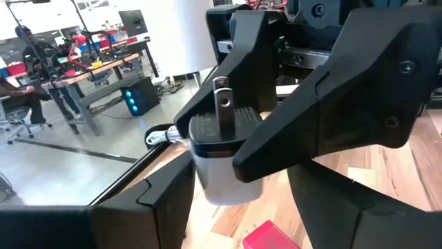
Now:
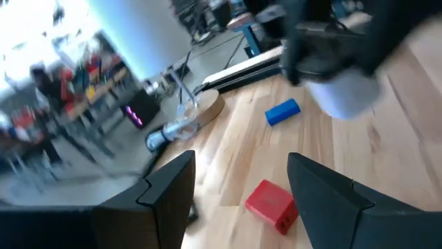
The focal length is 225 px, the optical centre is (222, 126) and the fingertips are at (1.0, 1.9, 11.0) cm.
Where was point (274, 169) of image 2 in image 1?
[278, 210]
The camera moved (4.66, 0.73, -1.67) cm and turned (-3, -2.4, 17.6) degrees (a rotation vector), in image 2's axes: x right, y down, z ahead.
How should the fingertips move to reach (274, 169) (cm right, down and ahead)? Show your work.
In image 1: (278, 210)
Lens distortion: small
Without the rotation = (278, 210) rotated by (3, 2.4, -17.6) degrees = (308, 176)
Shift in x = 308 - 274 = 34 px
Pixels from centre = 308 - 222 = 86 px
Depth = (focal length × move right - pixels from centre × move ahead) / shift = (225 × 4.66 - 86 × (-1.67)) / 34 = (1048.5 - (-143.62)) / 34 = 1192.12 / 34 = 35.1 cm
Right of the camera = (x - centre x) × depth / focal length = (274 - 222) × 35.1 / 225 = 8.1 cm
Down from the camera = (y - centre y) × depth / focal length = (169 - 126) × 35.1 / 225 = 6.7 cm
Offset = (right, down, depth) - fingertips = (8.1, 6.7, 35.1) - (1.0, 1.9, 11.0) = (7.1, 4.8, 24.1) cm
Would closing now pinch that exact spot? no
